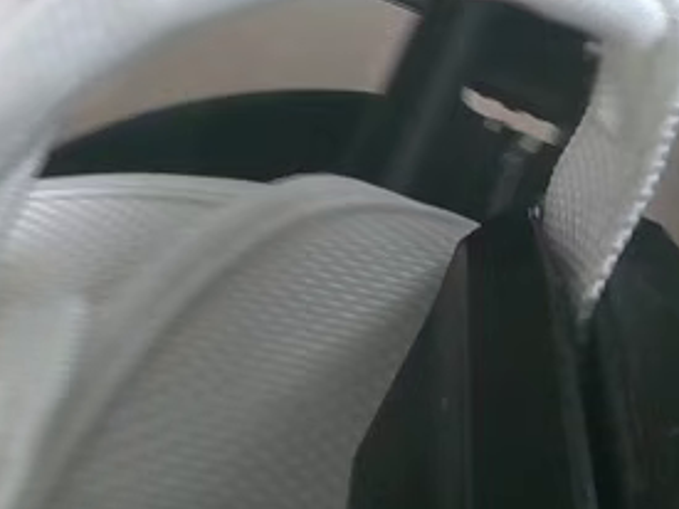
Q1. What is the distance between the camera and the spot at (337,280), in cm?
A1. 9.3 cm

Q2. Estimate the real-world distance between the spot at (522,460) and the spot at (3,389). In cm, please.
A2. 4.7 cm

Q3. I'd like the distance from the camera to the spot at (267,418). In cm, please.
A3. 8.8 cm

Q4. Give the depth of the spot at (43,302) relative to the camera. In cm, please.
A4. 8.9 cm

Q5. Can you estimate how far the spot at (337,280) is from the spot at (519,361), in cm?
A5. 3.0 cm

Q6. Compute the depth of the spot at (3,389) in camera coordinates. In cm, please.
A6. 8.7 cm

